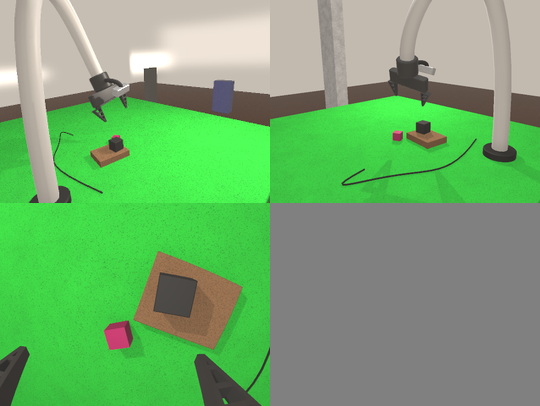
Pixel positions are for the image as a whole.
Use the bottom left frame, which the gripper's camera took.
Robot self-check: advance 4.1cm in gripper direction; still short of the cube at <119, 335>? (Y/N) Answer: Y
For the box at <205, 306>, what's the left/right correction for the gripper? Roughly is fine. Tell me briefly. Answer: That's 10cm to the right.
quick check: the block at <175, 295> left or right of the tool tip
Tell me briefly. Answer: Easy: right.
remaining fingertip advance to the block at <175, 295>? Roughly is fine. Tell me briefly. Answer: 7cm along the approach axis.
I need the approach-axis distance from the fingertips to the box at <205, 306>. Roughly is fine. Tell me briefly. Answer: Something like 9cm.
